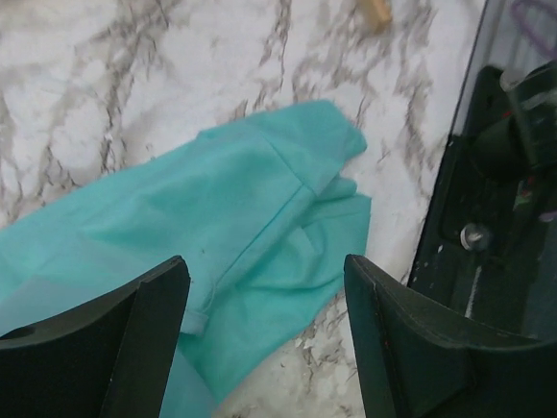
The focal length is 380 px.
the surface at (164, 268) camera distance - 4.9 in
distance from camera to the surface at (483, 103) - 15.7 in
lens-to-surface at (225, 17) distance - 14.9 in
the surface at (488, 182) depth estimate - 14.9 in
